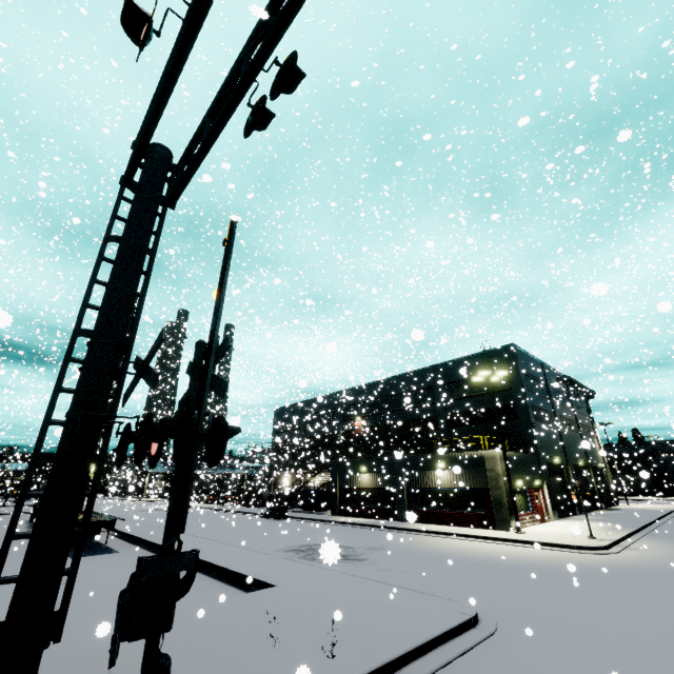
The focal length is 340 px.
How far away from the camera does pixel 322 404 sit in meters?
50.4

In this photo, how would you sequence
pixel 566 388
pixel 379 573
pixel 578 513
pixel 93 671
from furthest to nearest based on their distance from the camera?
1. pixel 566 388
2. pixel 578 513
3. pixel 379 573
4. pixel 93 671

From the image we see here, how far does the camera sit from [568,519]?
2695 cm

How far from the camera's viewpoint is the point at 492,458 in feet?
75.9

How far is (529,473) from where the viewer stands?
26.1 metres

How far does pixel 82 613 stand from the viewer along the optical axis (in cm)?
941

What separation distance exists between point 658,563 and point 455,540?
889cm

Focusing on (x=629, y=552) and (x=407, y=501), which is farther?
(x=407, y=501)

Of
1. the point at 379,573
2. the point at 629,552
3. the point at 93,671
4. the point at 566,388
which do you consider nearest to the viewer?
the point at 93,671

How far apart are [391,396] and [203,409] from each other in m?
37.7

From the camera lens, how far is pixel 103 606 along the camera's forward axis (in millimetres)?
10148

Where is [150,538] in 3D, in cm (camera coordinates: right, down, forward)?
(-1084, 1170, 1955)

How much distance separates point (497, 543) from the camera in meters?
18.4

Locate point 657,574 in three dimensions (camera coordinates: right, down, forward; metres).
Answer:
(11.60, 8.59, 12.20)

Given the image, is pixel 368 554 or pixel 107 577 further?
pixel 368 554

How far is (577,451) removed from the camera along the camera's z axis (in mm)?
36844

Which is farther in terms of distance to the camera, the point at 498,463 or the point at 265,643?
the point at 498,463

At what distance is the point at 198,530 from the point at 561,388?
37.9 m

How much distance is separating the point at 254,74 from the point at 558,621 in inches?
505

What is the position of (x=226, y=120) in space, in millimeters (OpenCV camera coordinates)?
(-1674, -3291, 5125)

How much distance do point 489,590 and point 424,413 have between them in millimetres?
27105

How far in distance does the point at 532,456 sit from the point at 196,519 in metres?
30.9

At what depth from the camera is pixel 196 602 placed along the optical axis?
34.0 feet
